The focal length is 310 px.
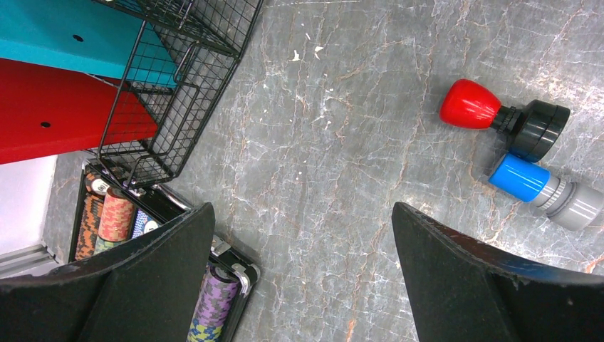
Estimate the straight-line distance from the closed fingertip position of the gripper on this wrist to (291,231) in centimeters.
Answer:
19.4

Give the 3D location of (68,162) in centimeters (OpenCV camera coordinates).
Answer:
(-39.7, -1.5, 50.8)

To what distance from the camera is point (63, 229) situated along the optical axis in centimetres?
54.0

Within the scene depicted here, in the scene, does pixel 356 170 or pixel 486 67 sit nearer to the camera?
pixel 486 67

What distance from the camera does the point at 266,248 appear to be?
1.164 ft

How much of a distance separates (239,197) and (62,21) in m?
0.234

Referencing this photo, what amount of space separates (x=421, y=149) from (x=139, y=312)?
24.5 centimetres

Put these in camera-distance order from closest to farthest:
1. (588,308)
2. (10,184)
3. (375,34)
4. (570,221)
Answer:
1. (588,308)
2. (570,221)
3. (375,34)
4. (10,184)

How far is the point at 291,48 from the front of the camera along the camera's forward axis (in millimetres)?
312

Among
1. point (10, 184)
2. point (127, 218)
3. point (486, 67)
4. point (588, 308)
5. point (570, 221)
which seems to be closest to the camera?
point (588, 308)

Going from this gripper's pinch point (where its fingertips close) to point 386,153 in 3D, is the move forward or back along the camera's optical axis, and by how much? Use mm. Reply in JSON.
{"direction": "forward", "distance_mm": 135}

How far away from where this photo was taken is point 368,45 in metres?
0.279

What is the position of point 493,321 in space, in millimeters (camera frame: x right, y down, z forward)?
(42, 34, 69)

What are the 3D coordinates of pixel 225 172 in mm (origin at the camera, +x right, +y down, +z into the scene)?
(-97, 0, 367)

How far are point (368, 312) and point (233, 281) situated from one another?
0.480 feet

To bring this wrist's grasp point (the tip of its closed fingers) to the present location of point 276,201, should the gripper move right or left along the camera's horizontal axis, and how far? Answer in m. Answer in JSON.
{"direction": "left", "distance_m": 0.031}

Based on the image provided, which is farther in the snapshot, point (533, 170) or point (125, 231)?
point (125, 231)

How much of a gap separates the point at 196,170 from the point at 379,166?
228 millimetres

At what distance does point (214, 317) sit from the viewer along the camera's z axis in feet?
1.134

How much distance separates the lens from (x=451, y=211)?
266 mm

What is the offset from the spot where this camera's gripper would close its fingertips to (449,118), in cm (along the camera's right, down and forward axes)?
(11.1, -5.9, 8.5)

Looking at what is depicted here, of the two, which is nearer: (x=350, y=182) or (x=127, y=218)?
(x=350, y=182)

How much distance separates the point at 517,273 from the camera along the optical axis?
0.067 meters

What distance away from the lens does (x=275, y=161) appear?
1.102 feet

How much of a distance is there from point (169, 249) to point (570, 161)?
0.900ft

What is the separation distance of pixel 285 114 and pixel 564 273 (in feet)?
0.920

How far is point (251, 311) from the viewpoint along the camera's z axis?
0.376 m
